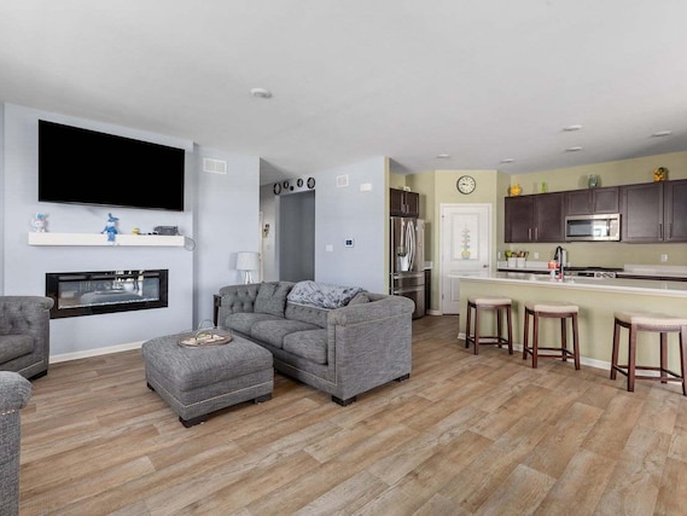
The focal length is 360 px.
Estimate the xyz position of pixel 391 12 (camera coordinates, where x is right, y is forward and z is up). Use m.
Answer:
(0.30, 2.20, 1.50)

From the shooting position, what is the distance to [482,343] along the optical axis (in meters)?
4.39

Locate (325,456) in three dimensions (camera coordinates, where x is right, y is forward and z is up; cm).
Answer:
(-11, 218, -118)

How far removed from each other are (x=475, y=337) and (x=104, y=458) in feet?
11.5

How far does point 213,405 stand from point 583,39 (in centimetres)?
363

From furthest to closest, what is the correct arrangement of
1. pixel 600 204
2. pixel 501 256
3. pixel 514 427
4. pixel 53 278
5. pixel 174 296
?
pixel 501 256 > pixel 600 204 > pixel 174 296 > pixel 53 278 > pixel 514 427

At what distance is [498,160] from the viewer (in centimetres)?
577

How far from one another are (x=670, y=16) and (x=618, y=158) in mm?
4169

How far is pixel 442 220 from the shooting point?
6.68 m

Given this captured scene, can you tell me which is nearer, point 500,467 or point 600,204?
point 500,467

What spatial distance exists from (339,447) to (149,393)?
1.86m

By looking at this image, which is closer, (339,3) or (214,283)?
(339,3)

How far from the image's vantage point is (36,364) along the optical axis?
11.2ft

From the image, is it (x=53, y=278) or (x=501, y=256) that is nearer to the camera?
(x=53, y=278)

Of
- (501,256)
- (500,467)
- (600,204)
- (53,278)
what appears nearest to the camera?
(500,467)

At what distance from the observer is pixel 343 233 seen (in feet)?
20.3

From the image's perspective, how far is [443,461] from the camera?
6.89 feet

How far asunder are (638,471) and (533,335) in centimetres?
194

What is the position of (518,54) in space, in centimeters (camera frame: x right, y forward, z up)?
(130, 265, 150)

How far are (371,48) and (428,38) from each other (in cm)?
40

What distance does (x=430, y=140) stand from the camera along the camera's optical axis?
4757 millimetres

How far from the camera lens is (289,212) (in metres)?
8.35

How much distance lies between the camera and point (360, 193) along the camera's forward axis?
5.89 m
